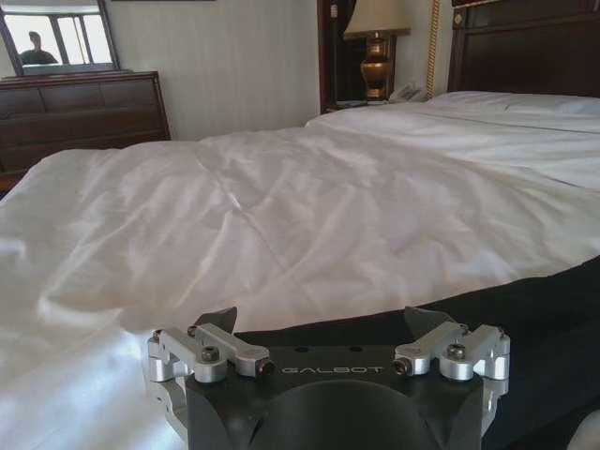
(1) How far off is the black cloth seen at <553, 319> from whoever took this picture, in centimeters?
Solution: 39.2 cm.
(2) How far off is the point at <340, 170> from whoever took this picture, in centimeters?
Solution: 94.8 cm.
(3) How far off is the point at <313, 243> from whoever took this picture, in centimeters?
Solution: 58.5 cm.
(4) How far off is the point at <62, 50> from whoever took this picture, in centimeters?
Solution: 274.7 cm.
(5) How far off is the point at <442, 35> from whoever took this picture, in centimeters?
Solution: 223.2 cm.
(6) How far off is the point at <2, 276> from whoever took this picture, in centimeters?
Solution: 52.1 cm.
